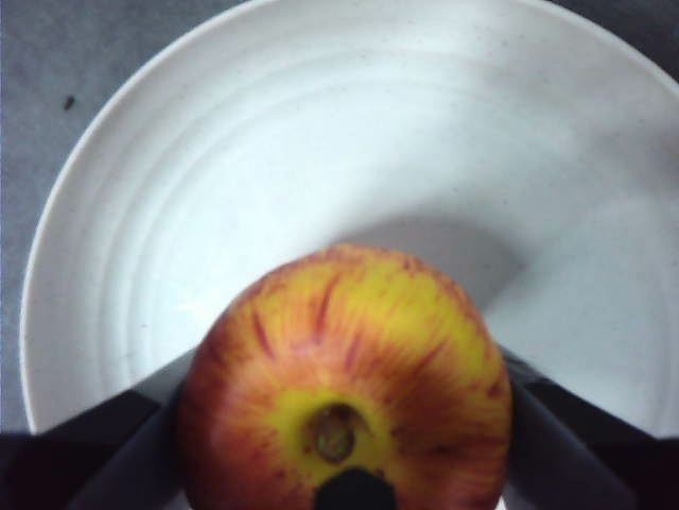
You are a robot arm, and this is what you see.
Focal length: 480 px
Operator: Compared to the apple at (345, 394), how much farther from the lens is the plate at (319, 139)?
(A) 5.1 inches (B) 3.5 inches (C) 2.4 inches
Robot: (C)
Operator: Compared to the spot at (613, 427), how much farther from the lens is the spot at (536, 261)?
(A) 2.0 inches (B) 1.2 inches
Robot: (A)
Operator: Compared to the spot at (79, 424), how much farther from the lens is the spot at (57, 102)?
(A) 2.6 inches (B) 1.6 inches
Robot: (A)
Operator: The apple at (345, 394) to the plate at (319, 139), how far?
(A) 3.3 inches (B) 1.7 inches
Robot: (A)
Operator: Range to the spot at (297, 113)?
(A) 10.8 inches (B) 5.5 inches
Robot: (B)
